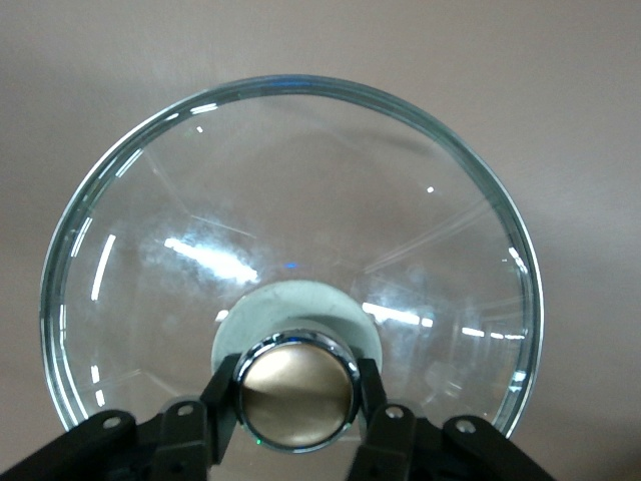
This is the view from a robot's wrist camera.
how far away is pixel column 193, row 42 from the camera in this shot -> ~276 mm
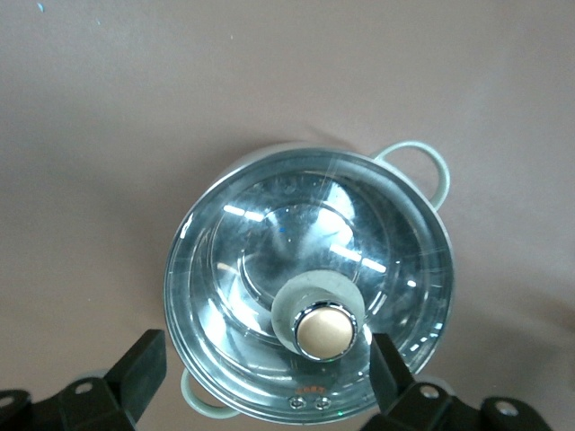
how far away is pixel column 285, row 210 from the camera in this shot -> ~356 mm
